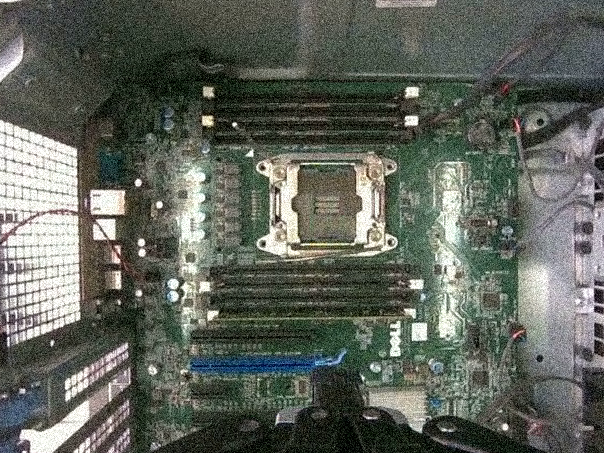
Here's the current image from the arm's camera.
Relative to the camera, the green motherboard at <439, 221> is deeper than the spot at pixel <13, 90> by 117 mm.
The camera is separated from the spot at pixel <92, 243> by 291 mm.
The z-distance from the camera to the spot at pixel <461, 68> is 300 mm.
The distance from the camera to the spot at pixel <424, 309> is 315 mm.
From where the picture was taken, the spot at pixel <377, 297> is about 312 mm away.
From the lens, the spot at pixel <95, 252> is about 295 mm away.
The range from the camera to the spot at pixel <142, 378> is 315 mm.
